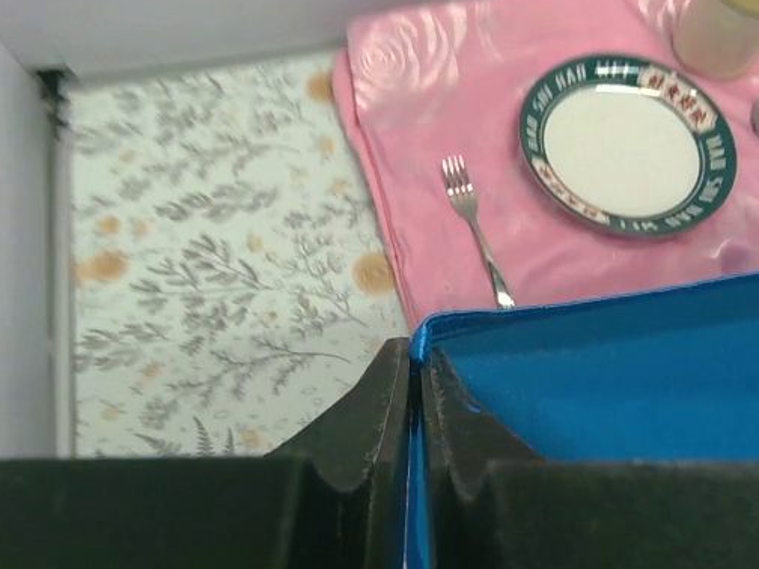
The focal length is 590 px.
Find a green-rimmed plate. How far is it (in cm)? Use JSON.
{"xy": [628, 145], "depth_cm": 54.8}
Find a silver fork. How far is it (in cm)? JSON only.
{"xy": [475, 228], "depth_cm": 50.8}
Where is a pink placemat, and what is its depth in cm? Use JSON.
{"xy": [446, 85], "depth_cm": 56.0}
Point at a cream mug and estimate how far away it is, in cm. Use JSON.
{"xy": [737, 9], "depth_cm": 52.1}
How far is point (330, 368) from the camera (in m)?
0.461
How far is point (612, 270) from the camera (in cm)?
49.8
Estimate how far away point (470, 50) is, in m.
0.570
